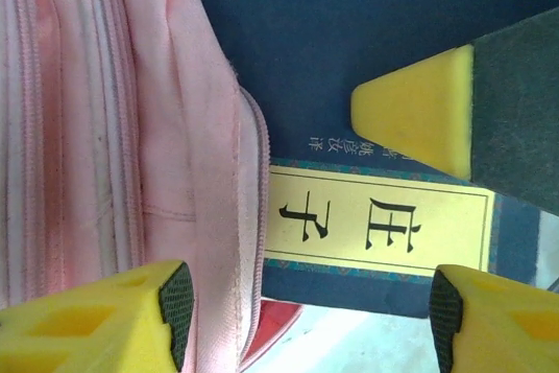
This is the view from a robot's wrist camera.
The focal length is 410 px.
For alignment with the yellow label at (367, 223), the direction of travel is right.
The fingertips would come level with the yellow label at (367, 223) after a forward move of 1.6in.
